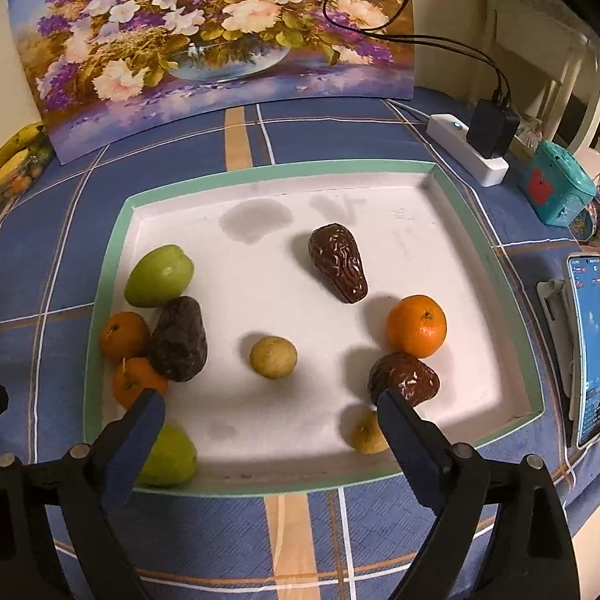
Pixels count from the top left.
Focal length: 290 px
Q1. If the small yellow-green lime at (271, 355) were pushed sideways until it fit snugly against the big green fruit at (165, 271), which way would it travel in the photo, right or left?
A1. Left

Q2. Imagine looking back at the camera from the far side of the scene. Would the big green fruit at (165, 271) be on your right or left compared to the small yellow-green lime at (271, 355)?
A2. Right

